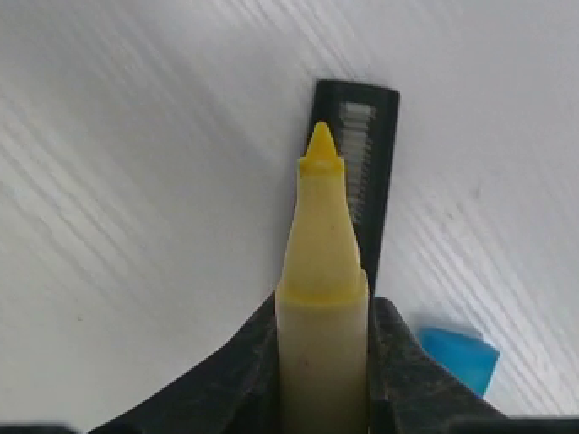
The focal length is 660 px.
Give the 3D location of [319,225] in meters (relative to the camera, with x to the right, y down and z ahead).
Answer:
(0.005, 0.001, 0.106)

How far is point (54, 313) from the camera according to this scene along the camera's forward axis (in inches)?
7.65

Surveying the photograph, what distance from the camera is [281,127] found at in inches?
7.35

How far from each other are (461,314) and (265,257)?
0.06 meters

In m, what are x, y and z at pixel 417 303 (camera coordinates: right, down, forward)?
(0.040, 0.027, 0.200)

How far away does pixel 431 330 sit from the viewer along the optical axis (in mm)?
200

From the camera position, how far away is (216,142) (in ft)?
0.61

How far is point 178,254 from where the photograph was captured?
19.3 cm

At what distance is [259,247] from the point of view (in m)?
0.19

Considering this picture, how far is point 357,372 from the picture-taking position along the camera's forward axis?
0.10 m

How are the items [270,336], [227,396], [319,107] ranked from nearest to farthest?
[227,396] < [270,336] < [319,107]

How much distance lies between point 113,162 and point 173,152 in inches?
0.63

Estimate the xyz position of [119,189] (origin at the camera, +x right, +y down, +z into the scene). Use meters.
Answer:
(-0.046, -0.007, 0.188)

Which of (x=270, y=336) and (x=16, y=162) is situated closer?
(x=270, y=336)

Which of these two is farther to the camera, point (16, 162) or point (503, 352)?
point (503, 352)

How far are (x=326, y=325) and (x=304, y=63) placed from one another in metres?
0.10

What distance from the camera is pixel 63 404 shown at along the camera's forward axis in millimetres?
200

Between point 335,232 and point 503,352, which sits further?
point 503,352

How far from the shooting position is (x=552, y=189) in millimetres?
195

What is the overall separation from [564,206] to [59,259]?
149 millimetres

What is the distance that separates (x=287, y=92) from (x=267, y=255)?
0.05 metres

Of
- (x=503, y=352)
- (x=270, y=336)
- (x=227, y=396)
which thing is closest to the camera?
(x=227, y=396)
